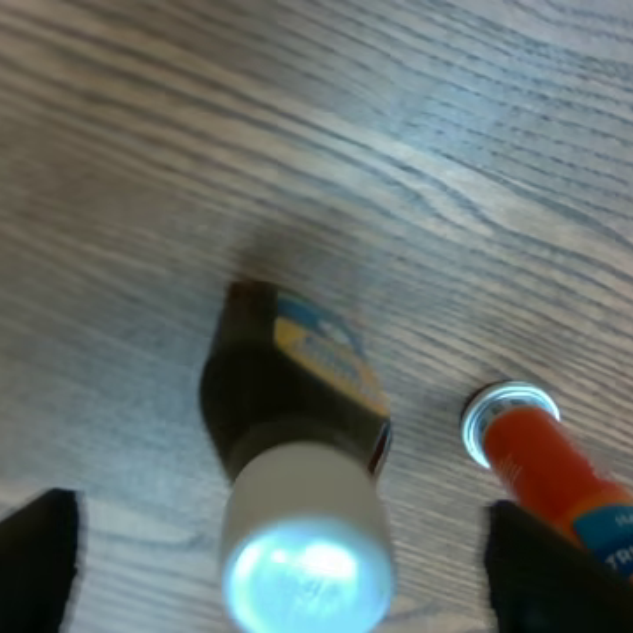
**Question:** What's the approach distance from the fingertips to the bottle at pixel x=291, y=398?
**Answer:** Estimated 30 millimetres.

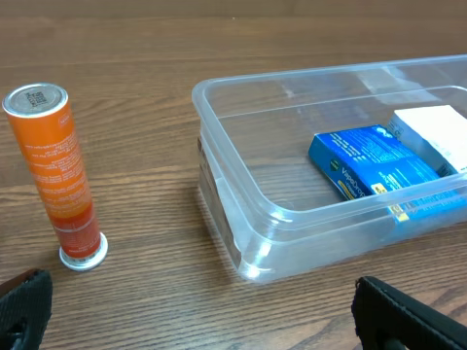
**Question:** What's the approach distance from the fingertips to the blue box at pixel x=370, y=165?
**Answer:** Estimated 186 millimetres.

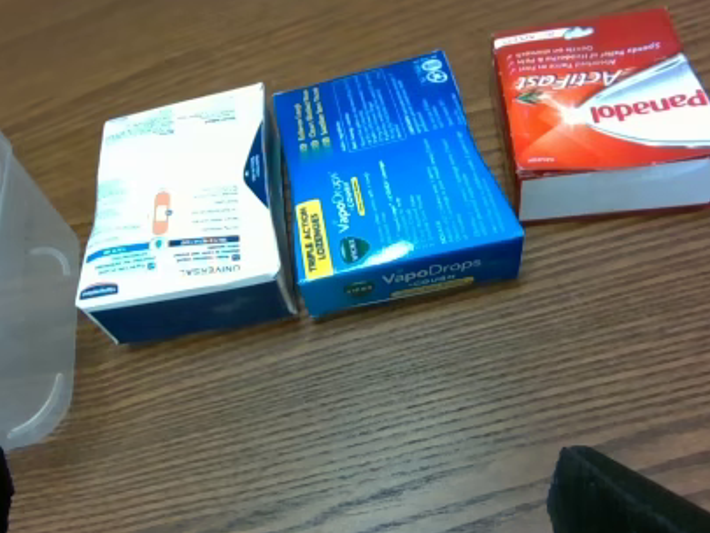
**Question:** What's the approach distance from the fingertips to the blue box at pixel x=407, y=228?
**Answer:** Estimated 123 millimetres.

